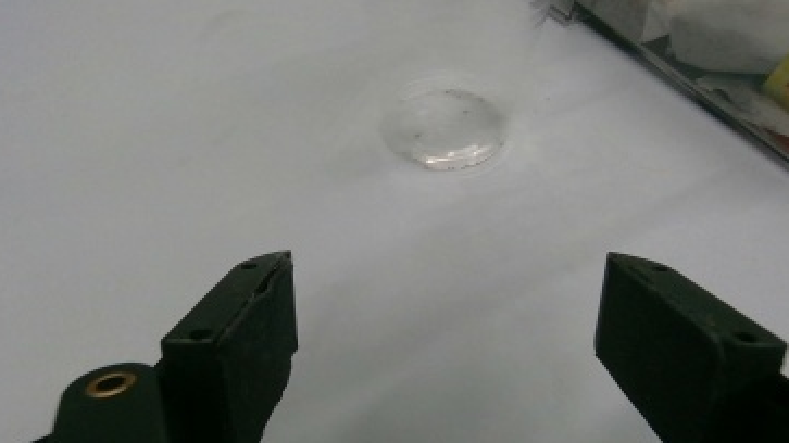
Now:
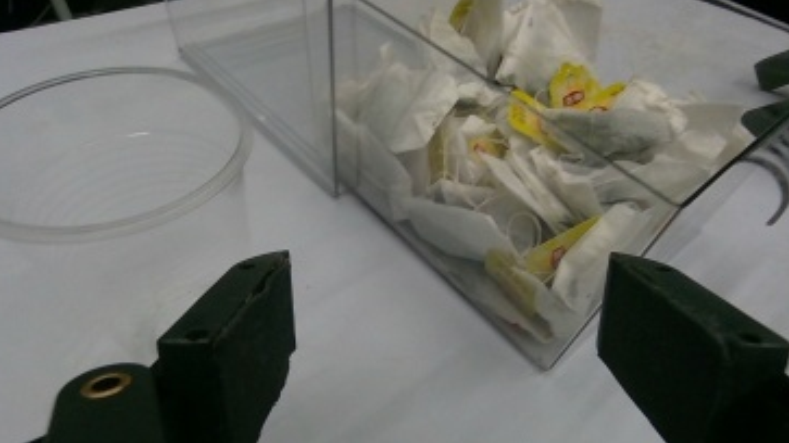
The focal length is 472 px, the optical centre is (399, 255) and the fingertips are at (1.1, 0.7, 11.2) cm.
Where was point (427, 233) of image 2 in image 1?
[691, 47]
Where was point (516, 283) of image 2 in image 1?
out of view
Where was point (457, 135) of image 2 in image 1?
out of view
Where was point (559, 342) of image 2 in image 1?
out of view
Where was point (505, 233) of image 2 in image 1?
out of view
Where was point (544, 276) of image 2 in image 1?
out of view
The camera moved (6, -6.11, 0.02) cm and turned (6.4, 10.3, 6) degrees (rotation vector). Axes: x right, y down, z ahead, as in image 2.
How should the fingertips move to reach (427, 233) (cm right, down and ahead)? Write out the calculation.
Match in image 1: (691, 47)
Lens distortion: small
With the camera's turn undone = (691, 47) rotated by (-6.4, -10.3, -6) degrees = (558, 100)
Disparity in y = 100 - 233 = -133 px
Pixels from centre = 100 - 255 = -155 px
Depth = (focal length · move down - pixels from centre · move ahead) / disparity = (472 · (-6.11) - (-155) · 0.02) / (-133) = (-2883.92 - (-3.1)) / (-133) = -2880.82 / (-133) = 21.7 cm
Right of the camera = (x - centre x) · depth / focal length = (427 - 399) · 21.7 / 472 = 1.3 cm
Down from the camera = (y - centre y) · depth / focal length = (233 - 255) · 21.7 / 472 = -1.0 cm
From the fingertips = (right, down, depth) - fingertips = (1.3, -1.0, 21.7) - (1.1, 0.7, 11.2) = (0.2, -1.7, 10.5) cm
Between the fingers? no
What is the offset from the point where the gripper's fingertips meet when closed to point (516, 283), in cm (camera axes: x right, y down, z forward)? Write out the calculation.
Match in image 1: out of view, so can't triangulate
Estimated depth ≈ 18.1 cm
Right of the camera = (x - centre x) · depth / focal length = (516 - 399) · 18.1 / 472 = 4.5 cm
Down from the camera = (y - centre y) · depth / focal length = (283 - 255) · 18.1 / 472 = 1.1 cm
From the fingertips = (right, down, depth) - fingertips = (4.5, 1.1, 18.1) - (1.1, 0.7, 11.2) = (3.4, 0.4, 6.9) cm
Between the fingers? no
